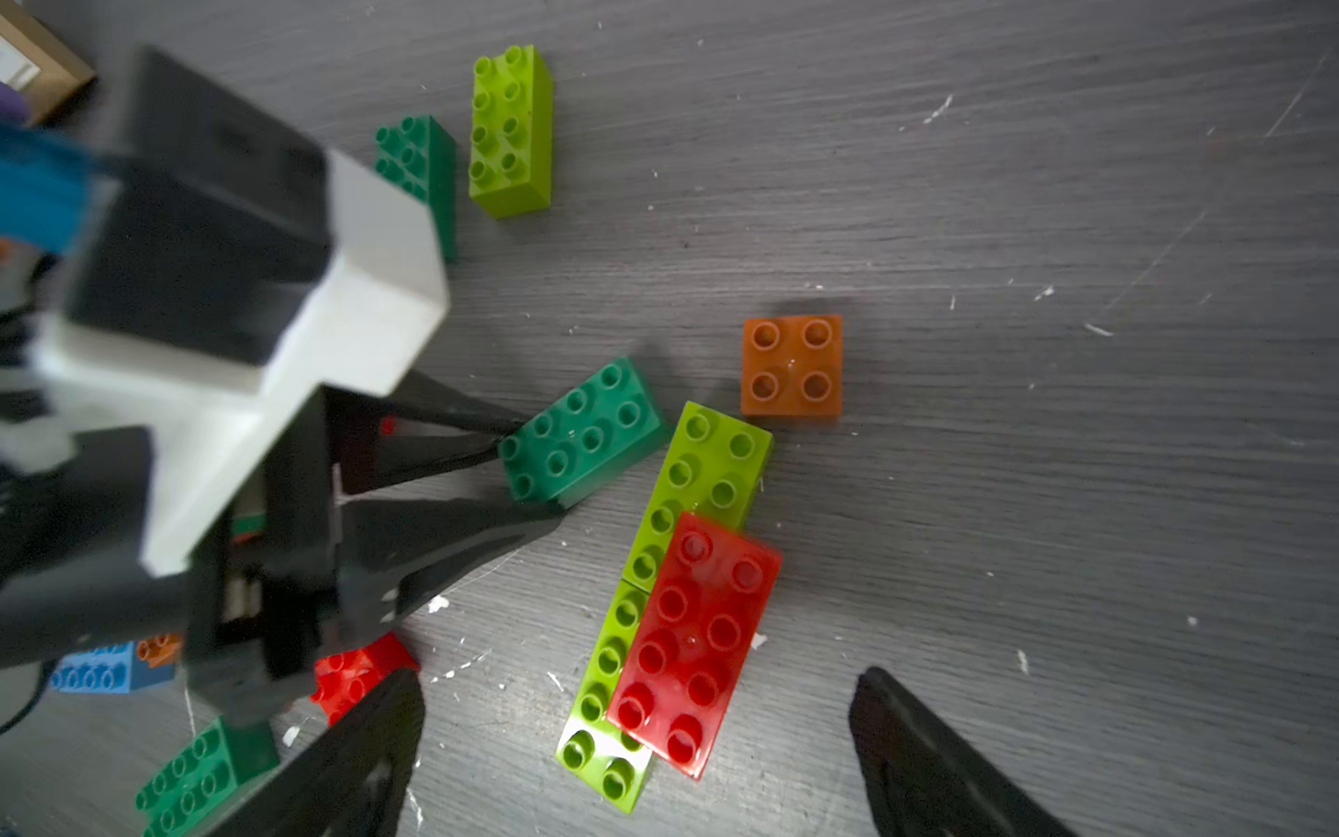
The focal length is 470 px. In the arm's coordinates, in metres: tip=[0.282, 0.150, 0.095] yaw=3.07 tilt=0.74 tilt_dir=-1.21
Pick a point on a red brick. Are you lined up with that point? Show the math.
Red brick: at (696, 637)
Spot straight below the gripper: (699, 642)
Error right in the image ≈ -0.001 m
Error up in the image ≈ 0.002 m
Image right, in the arm's axes = (cos(yaw), sin(yaw)) = (cos(3.07), sin(3.07)) = (-0.997, 0.072)
Image up, in the arm's axes = (-sin(yaw), cos(yaw)) = (-0.072, -0.997)
Move = error right × image right + error up × image up = -0.001 × (-0.997, 0.072) + 0.002 × (-0.072, -0.997) = (0.001, -0.002) m
Goal = tip + move = (0.282, 0.150) + (0.001, -0.002) = (0.283, 0.148) m
Length of the move = √(0.001² + (-0.002)²) = 0.002 m
Lined up (within 0.02 m)? 0.002 < 0.02, so yes
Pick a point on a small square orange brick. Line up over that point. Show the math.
Small square orange brick: at (792, 367)
Spot straight below the gripper: (699, 642)
Error right in the image ≈ 0.027 m
Error up in the image ≈ 0.079 m
Image right, in the arm's axes = (cos(yaw), sin(yaw)) = (cos(3.07), sin(3.07)) = (-0.997, 0.072)
Image up, in the arm's axes = (-sin(yaw), cos(yaw)) = (-0.072, -0.997)
Move = error right × image right + error up × image up = 0.027 × (-0.997, 0.072) + 0.079 × (-0.072, -0.997) = (-0.033, -0.077) m
Goal = tip + move = (0.282, 0.150) + (-0.033, -0.077) = (0.249, 0.073) m
Length of the move = √((-0.033)² + (-0.077)²) = 0.084 m
Lined up already (within 0.02 m)? 0.084 ≥ 0.02, so no
